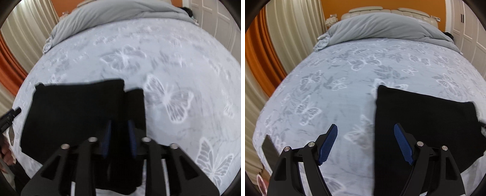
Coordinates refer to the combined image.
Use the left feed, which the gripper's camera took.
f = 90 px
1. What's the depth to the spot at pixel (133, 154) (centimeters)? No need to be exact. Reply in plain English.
Relative to the camera, the spot at pixel (133, 154) sits at a depth of 6 cm.
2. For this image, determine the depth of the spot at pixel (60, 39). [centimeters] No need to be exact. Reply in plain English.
Relative to the camera, the spot at pixel (60, 39) sits at a depth of 66 cm.
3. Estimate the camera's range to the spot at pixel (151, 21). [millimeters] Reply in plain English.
In this image, the depth of the spot at pixel (151, 21) is roughly 493 mm.
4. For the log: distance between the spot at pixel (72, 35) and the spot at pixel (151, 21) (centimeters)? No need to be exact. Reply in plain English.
distance from the spot at pixel (72, 35) to the spot at pixel (151, 21) is roughly 76 cm
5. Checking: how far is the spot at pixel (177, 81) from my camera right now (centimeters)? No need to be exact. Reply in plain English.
The spot at pixel (177, 81) lies at roughly 18 cm from the camera.
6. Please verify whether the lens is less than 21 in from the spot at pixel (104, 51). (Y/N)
Y
